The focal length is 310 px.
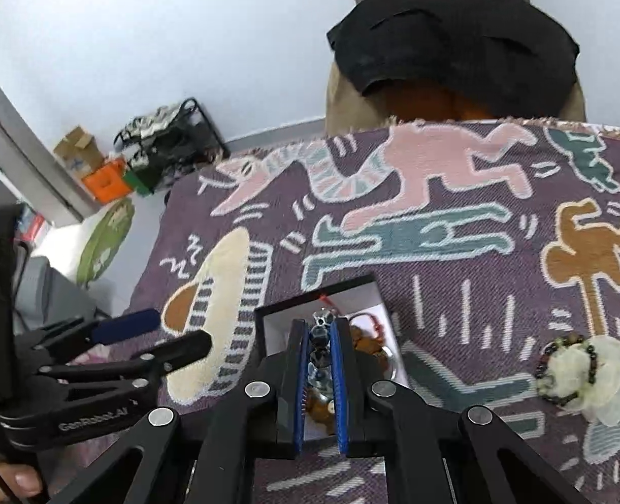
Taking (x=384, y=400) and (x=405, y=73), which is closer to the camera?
(x=384, y=400)

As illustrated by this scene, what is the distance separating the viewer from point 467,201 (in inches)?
12.40

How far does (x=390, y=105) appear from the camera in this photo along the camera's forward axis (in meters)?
0.52

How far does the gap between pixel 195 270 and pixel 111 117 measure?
204.2cm

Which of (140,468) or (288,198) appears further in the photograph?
(288,198)

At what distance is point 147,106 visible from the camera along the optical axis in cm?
165.0

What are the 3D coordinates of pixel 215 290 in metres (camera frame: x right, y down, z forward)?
(-0.112, 0.045, 0.355)

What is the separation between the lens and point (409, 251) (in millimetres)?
305

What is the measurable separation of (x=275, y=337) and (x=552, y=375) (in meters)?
0.24

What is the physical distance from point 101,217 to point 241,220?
7.975ft

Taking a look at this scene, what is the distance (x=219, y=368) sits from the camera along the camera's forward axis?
29.5 centimetres

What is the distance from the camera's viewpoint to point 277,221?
1.277 feet

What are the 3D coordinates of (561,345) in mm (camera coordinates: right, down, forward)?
(214, 80, 194)

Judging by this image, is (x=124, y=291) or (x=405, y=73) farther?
(x=124, y=291)

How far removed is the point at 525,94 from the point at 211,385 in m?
0.61

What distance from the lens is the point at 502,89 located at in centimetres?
40.2

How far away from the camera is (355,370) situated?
0.295ft
